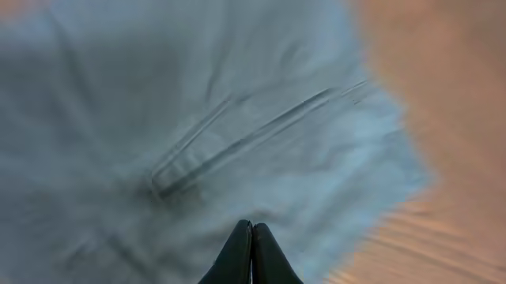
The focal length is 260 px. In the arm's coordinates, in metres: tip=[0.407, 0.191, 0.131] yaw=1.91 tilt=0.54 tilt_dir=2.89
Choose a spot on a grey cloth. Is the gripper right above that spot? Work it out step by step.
Grey cloth: pixel (158, 94)
Spot straight below the gripper: (202, 177)
Gap right in the picture ≈ -0.037 m
Gap up in the picture ≈ 0.071 m
Picture right, in the arm's axes = (cos(yaw), sin(yaw)) = (cos(1.91), sin(1.91)) = (-0.333, 0.943)
Picture up, in the arm's axes = (-sin(yaw), cos(yaw)) = (-0.943, -0.333)
Move = gap right · picture right + gap up · picture up = -0.037 · (-0.333, 0.943) + 0.071 · (-0.943, -0.333) = (-0.055, -0.059) m
Goal = tip + move = (0.407, 0.191) + (-0.055, -0.059) = (0.352, 0.132) m
Length of the move = √((-0.055)² + (-0.059)²) = 0.081 m
Lined up (within 0.02 m)? 0.081 ≥ 0.02, so no
